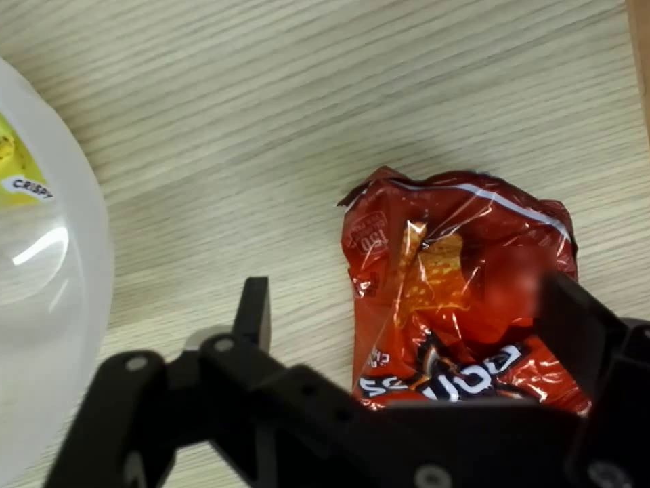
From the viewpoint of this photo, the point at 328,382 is 95 millimeters away.
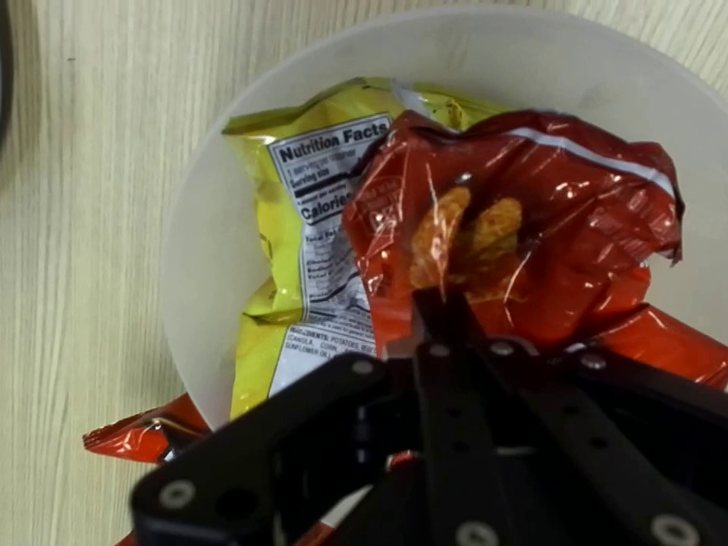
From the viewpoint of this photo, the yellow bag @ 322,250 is 193 millimeters away.
